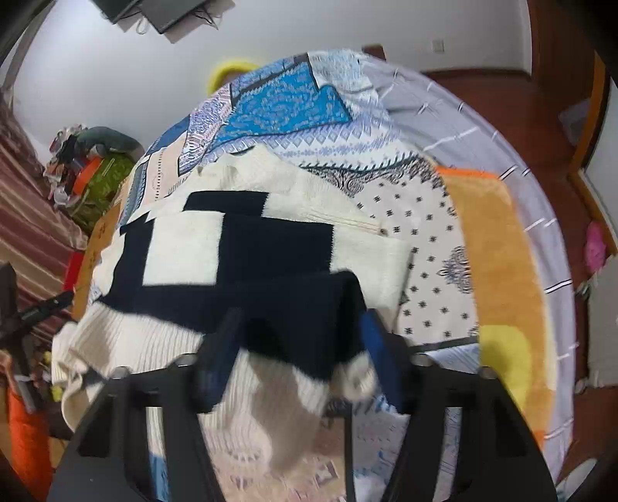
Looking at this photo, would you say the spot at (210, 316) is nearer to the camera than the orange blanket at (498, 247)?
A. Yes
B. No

A. Yes

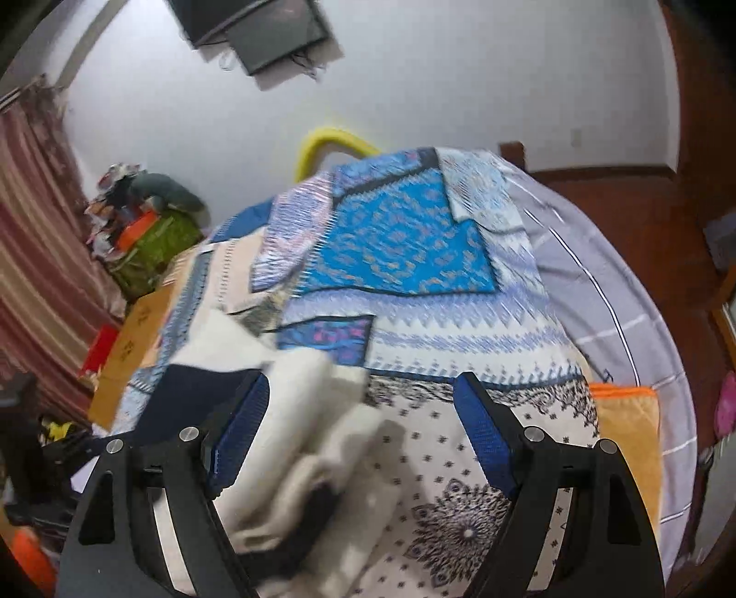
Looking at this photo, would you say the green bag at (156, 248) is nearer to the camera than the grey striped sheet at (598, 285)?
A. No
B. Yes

A. No

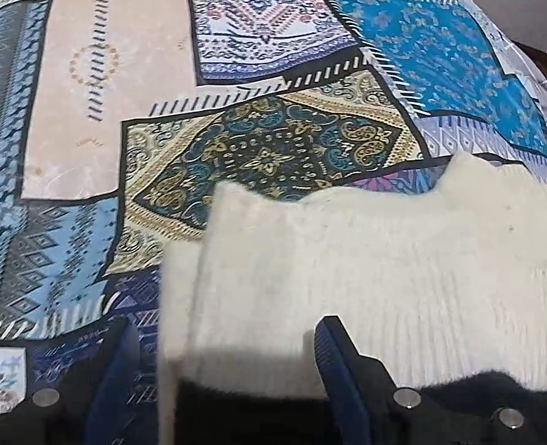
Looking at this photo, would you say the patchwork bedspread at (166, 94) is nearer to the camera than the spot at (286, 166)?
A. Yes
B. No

B. No

